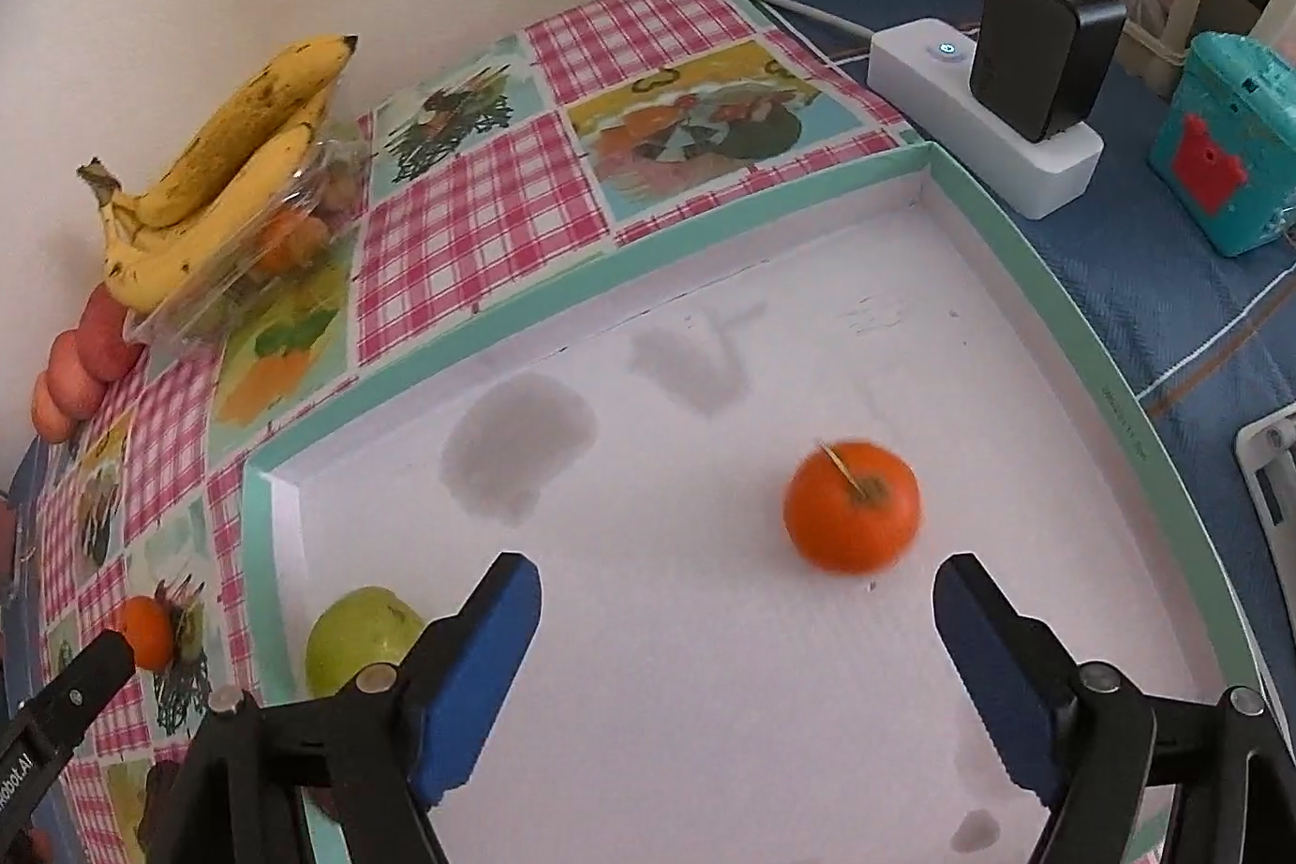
In screen terms, is the small orange at pixel (853, 509) up or down from the white tray at pixel (737, 767)? up
Is the 2 cm finger gap too small to fit the small orange at pixel (853, 509)? Answer yes or no. yes
